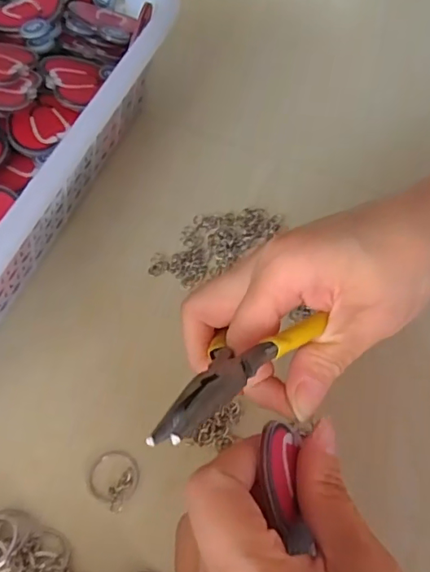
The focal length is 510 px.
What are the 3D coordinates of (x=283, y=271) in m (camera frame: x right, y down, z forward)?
(0.026, -0.006, 0.197)

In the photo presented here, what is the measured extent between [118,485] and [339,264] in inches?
5.90

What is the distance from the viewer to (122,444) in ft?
0.855

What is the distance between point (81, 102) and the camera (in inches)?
11.85

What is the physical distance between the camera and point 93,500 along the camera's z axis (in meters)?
0.246

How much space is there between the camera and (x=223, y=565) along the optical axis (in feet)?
0.481

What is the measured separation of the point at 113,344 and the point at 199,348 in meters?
0.084

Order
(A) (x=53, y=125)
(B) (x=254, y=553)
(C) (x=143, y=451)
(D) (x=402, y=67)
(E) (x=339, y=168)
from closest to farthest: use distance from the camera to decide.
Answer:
(B) (x=254, y=553)
(C) (x=143, y=451)
(A) (x=53, y=125)
(D) (x=402, y=67)
(E) (x=339, y=168)

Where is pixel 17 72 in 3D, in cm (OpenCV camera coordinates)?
(-11.9, -12.9, 30.2)

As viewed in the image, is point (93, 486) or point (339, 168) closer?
point (93, 486)

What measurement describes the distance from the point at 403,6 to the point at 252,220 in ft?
1.486

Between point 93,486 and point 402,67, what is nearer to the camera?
point 93,486

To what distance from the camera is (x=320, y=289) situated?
20.2 cm

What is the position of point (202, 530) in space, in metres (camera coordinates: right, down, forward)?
(-0.004, 0.073, 0.156)

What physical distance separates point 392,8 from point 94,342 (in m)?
0.564

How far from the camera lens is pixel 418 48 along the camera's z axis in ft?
2.193

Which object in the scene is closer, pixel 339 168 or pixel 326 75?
pixel 326 75

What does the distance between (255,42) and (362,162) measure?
27.5 centimetres

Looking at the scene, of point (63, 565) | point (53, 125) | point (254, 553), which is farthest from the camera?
point (53, 125)

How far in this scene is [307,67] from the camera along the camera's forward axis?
2.231 ft

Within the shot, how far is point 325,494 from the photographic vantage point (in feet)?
0.591

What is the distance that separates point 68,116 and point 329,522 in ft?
0.833

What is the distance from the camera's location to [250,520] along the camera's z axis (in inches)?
6.03
